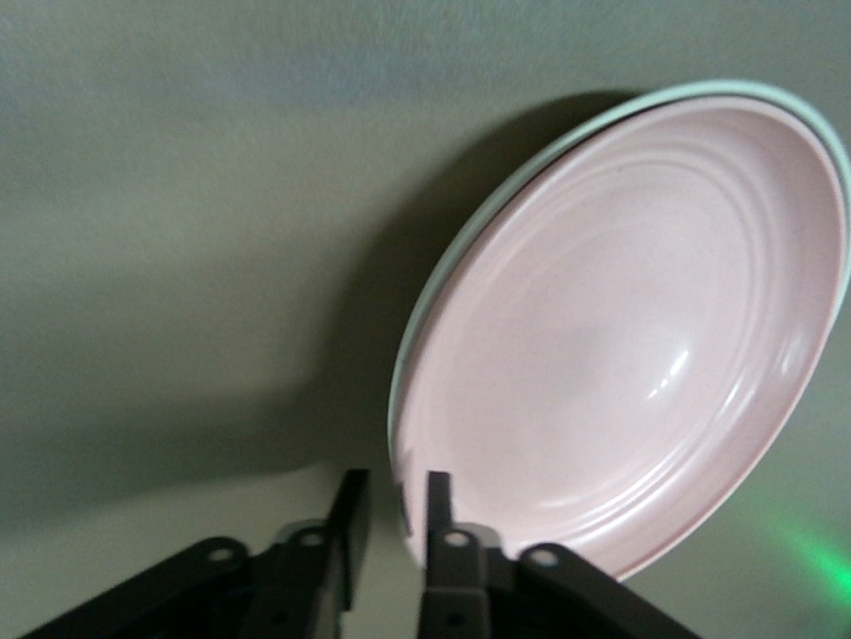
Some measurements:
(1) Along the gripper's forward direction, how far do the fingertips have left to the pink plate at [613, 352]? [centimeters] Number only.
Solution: 2.7
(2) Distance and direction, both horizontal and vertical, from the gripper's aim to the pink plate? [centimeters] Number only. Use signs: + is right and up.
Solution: [7.7, 5.0]
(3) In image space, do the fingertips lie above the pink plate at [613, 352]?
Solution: no
